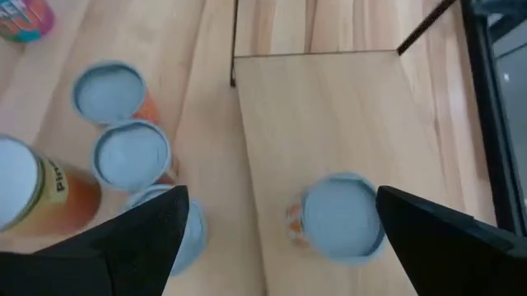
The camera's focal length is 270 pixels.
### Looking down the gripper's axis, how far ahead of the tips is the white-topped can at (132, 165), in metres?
about 0.115 metres

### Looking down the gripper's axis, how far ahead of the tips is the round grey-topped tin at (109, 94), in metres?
about 0.153 metres

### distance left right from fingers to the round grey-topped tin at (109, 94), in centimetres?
left by 15.3 centimetres

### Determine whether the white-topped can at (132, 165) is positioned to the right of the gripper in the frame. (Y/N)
N

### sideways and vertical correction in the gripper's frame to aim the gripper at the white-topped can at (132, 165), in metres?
left by 0.122 metres and down by 0.038 metres

